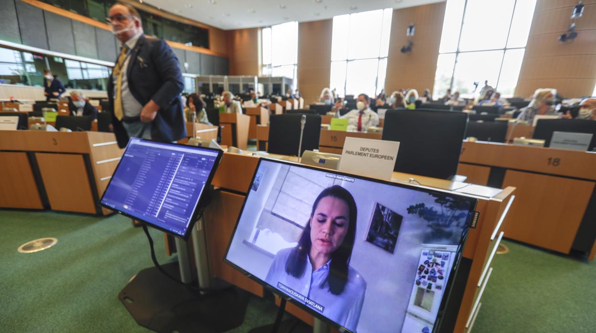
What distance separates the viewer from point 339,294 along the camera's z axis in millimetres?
507

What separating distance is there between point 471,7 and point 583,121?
9462 millimetres

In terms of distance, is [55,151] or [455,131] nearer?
[455,131]

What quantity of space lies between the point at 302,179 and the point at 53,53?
11.4 meters

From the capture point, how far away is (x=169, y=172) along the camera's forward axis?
0.94 meters

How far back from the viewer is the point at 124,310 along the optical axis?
127 centimetres

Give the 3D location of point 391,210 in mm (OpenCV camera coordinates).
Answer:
(195, 92, 481)

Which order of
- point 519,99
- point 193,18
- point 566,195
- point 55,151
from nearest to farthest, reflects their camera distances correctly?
point 566,195, point 55,151, point 519,99, point 193,18

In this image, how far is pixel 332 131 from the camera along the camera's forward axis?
267cm

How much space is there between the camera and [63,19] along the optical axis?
26.2 feet

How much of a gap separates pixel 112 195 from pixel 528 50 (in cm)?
1156

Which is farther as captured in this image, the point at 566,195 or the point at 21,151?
the point at 21,151

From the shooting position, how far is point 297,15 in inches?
440

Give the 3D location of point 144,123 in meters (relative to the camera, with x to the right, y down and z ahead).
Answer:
(-1.04, -0.29, 1.57)

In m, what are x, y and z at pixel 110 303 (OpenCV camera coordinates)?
(-1.07, 0.78, 1.32)

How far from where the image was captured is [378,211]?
0.50 metres

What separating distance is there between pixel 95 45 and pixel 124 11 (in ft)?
35.5

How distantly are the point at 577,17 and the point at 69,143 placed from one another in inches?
480

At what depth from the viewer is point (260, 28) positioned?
1409 centimetres

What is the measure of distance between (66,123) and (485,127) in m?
4.77

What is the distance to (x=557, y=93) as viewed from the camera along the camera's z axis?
23.3 ft

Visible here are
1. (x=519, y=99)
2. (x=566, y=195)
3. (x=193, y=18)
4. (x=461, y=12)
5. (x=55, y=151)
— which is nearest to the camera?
(x=566, y=195)

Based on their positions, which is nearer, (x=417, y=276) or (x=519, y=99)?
(x=417, y=276)
